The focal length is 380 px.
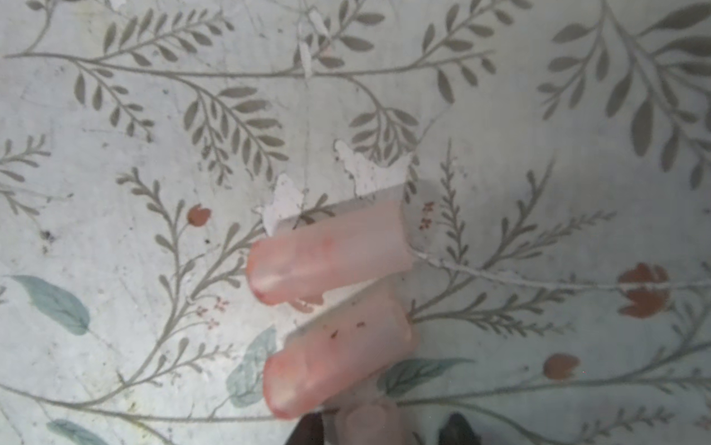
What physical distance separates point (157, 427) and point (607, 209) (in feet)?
0.43

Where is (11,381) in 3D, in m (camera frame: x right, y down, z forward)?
(-0.101, 0.044, 0.119)

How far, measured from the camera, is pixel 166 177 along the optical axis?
102 mm

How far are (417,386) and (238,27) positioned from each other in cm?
9.5

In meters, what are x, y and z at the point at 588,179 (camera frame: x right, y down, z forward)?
(0.053, -0.009, 0.081)

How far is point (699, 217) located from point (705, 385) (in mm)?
37

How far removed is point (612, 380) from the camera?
85 millimetres

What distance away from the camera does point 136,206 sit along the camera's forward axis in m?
0.10

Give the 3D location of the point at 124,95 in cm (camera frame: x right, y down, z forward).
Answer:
(-5.9, -3.1, 10.2)

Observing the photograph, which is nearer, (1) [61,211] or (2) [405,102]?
(2) [405,102]

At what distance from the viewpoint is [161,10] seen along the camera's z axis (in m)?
0.10

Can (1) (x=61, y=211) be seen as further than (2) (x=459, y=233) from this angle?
Yes

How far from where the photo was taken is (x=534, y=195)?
8.4 cm

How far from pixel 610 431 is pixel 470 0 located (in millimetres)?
101

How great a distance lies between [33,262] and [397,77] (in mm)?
112

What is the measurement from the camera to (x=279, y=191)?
97 millimetres

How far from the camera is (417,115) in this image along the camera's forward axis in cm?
8.8

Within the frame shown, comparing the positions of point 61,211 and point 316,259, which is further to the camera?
point 61,211

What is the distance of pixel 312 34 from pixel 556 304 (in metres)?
0.08

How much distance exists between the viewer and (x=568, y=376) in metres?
0.09

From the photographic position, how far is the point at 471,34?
83mm
